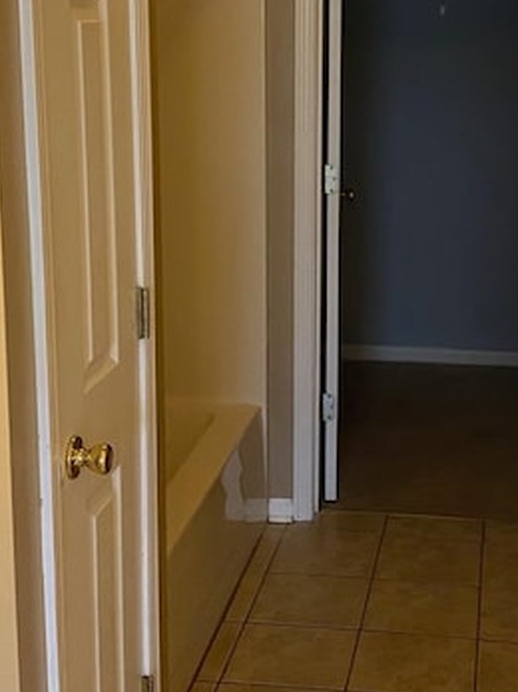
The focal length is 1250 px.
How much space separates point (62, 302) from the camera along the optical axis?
6.21ft

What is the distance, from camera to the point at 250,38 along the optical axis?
3.72 meters

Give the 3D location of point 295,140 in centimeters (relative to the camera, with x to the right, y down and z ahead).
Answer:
(11, -62, 376)

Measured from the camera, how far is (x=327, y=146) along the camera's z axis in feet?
12.7

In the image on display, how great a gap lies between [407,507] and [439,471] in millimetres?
363

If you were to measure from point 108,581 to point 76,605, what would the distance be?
0.17 metres

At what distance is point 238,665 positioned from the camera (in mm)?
3237

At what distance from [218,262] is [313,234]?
0.32 meters

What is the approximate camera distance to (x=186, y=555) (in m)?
3.17

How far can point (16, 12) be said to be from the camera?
66.0 inches

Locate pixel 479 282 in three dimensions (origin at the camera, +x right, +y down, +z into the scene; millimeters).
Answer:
(1027, -298, 5785)

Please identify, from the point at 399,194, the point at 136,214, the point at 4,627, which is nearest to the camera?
the point at 4,627

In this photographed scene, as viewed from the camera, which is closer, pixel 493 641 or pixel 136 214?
pixel 136 214

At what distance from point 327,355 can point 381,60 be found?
2.07 m

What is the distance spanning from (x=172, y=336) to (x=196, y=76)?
807mm

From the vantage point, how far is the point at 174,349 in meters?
3.97

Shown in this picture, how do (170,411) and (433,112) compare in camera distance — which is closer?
(170,411)

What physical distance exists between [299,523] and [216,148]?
1.23 meters

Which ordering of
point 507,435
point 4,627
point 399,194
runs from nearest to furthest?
point 4,627 → point 507,435 → point 399,194

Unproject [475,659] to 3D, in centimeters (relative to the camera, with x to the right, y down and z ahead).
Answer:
(56, 80, 325)

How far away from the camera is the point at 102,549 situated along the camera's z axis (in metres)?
2.15

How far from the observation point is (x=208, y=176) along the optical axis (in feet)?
12.7

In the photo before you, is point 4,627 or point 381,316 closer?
point 4,627
